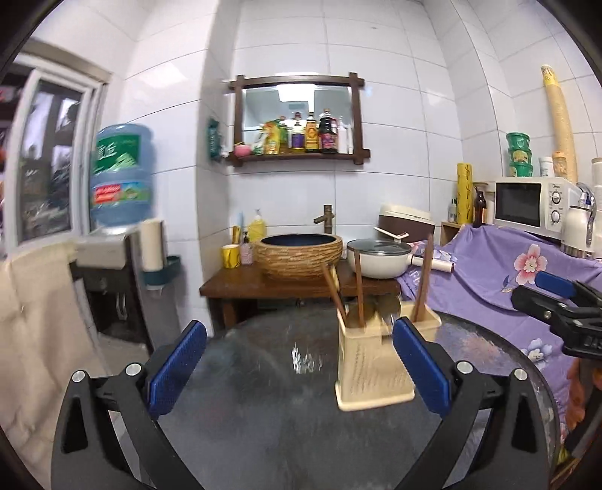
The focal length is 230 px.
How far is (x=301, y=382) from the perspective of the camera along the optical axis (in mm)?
378

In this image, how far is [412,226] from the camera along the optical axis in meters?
1.015

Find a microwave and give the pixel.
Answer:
(534, 204)

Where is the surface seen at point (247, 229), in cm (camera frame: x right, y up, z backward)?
(-28.1, 12.7, -120.6)

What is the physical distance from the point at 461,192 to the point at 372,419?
4.185 ft

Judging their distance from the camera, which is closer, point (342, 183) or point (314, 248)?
point (314, 248)

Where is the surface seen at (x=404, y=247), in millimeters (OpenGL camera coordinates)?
(434, 26, -894)

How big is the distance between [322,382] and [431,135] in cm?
146.5

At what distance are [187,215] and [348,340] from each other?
2.703 ft

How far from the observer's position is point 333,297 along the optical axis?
310 millimetres

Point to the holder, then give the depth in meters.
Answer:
(373, 373), 0.287 meters

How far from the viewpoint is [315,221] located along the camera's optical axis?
1125 mm

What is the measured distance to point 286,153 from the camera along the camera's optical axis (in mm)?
1102

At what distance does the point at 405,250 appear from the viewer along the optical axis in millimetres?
862

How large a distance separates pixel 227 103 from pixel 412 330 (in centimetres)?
140.4

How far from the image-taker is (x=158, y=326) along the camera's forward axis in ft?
2.522

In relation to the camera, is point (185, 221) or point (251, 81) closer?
point (185, 221)

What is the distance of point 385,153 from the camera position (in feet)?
3.861

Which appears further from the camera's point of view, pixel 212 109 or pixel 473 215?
pixel 473 215
